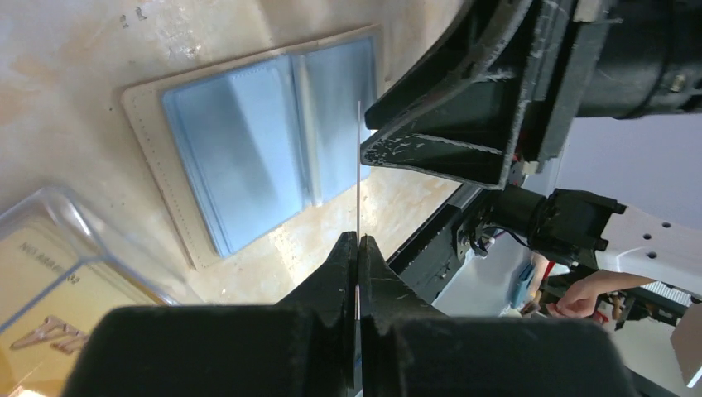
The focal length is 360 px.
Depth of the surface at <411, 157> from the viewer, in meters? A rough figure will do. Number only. 0.20
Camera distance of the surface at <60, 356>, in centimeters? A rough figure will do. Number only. 15
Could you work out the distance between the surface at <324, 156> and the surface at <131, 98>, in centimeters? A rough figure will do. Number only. 11
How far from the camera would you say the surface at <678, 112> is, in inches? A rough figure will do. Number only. 6
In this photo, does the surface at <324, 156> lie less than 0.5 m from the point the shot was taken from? yes
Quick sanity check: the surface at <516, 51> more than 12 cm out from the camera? yes
